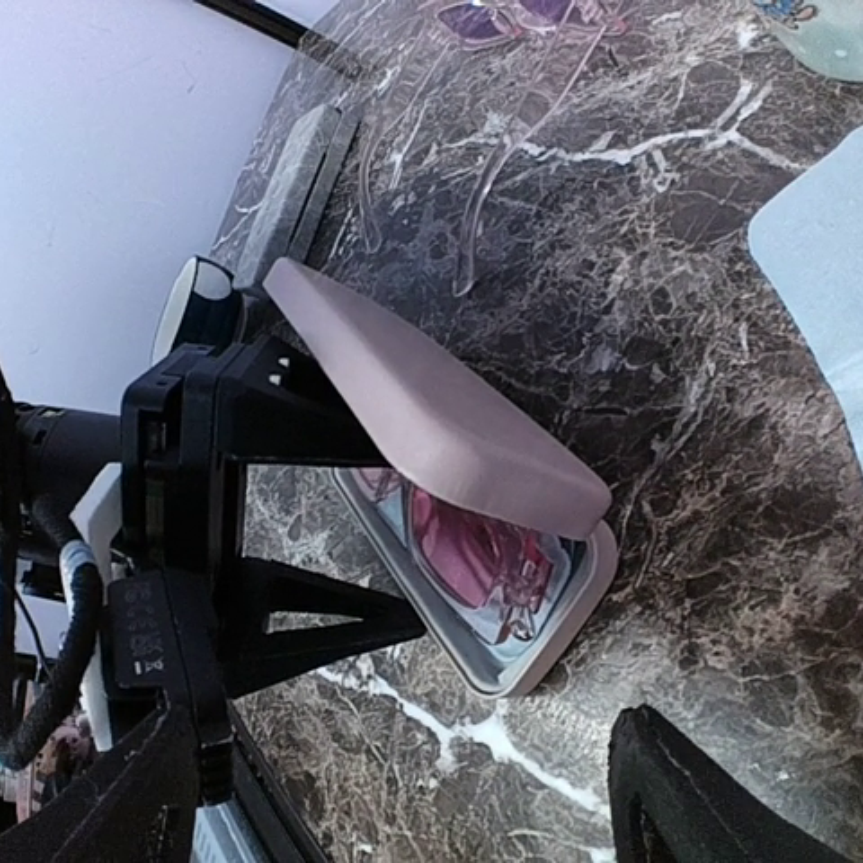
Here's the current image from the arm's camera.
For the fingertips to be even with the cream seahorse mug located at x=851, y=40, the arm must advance 8.9 cm.
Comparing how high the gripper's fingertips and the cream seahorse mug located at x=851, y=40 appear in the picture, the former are lower.
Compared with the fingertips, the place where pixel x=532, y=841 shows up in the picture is lower.
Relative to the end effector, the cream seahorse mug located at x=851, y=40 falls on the right.
